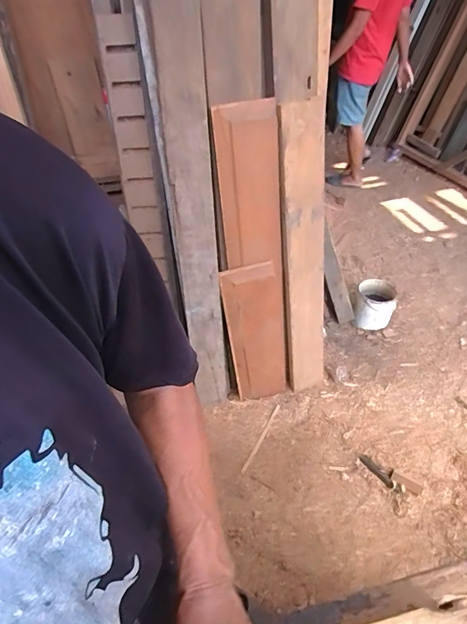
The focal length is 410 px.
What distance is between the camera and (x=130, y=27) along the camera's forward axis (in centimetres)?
104.6

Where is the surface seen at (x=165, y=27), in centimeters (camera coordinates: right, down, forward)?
(-15.9, -66.1, 95.0)

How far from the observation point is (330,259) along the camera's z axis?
1.788m

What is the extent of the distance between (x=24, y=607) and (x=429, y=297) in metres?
2.152

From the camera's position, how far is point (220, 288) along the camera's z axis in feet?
4.393

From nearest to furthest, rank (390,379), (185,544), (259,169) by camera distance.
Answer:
(185,544) → (259,169) → (390,379)

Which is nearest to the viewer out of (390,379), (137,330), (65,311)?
(65,311)

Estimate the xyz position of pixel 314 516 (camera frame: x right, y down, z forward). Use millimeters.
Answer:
(255, 645, 1293)

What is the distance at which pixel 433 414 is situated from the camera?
5.169 ft

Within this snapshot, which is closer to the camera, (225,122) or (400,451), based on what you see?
(225,122)

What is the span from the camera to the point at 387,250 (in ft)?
7.856

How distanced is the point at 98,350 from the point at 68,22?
1.483 metres

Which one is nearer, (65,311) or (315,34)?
(65,311)

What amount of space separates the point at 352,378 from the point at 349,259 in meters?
0.886

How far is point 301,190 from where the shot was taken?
124.5 centimetres

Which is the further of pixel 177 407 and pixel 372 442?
pixel 372 442

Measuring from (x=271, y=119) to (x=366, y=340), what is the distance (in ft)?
3.655

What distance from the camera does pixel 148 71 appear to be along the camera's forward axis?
1056 millimetres

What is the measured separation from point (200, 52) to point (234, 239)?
502 mm

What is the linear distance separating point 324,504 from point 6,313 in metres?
1.337

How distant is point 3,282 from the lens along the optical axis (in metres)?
0.200

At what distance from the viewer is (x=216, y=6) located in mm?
1012

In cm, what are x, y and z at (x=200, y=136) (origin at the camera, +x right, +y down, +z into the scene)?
(-8.7, -45.9, 107.1)
